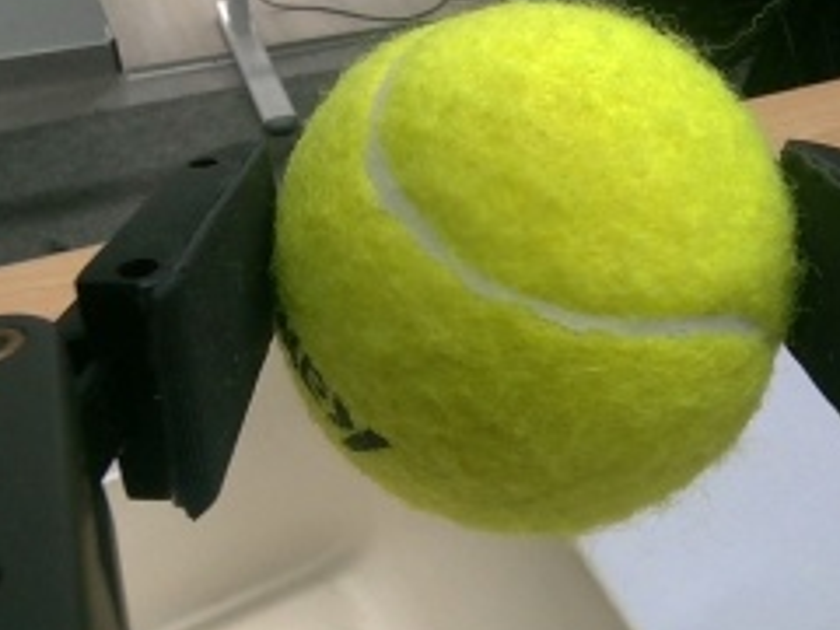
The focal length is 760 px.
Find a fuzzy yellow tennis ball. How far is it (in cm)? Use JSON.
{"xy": [533, 229], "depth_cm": 6.3}
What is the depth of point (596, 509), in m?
0.07
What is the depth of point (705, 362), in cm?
6.8
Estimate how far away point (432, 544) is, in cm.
25.4
